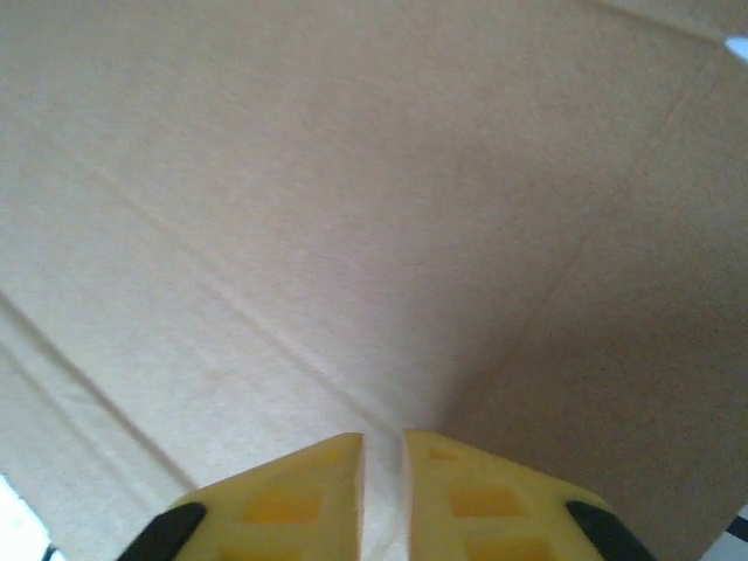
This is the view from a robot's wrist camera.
Query: Quick one: is the plain brown cardboard box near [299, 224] leftward of the tool tip? Reply YES or NO.
Result: YES
Query: How far ahead of the fingertips, in the direction they point, is the plain brown cardboard box, in cm?
Result: 5.4 centimetres
